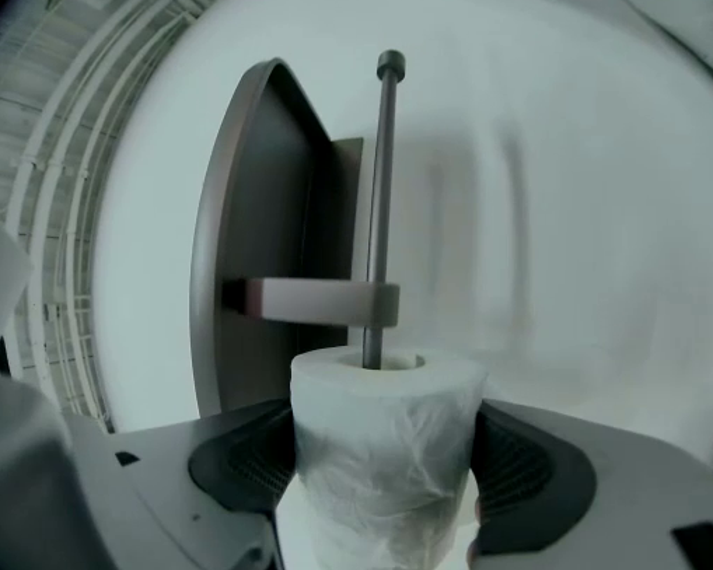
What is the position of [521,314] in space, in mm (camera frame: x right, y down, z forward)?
(124, 22, 130)

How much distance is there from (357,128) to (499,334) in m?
0.214

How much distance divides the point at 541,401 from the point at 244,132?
0.265m

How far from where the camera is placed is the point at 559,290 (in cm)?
12.1

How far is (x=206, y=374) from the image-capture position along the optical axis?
0.275 ft

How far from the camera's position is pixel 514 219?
0.135 metres

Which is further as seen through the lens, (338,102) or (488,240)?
(338,102)

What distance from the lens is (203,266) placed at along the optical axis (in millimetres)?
84

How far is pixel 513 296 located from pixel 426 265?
0.234 feet

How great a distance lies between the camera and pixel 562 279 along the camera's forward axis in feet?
0.397

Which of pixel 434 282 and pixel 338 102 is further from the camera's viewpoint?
pixel 338 102

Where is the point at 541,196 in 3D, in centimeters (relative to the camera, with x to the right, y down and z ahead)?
(14.8, -7.5, 12.8)

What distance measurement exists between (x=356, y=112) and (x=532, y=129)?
16.6cm

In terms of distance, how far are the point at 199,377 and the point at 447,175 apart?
0.208m

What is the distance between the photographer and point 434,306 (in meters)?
0.147

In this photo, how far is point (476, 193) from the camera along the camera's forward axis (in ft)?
0.472

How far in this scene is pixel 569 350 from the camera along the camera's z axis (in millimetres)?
116

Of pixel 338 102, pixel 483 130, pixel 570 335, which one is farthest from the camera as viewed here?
pixel 338 102

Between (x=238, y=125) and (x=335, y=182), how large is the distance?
0.291 feet

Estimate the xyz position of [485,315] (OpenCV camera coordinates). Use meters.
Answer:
(0.095, 0.023, 0.138)

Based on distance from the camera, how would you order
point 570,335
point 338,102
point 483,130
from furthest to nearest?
1. point 338,102
2. point 483,130
3. point 570,335

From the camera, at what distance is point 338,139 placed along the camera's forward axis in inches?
6.83
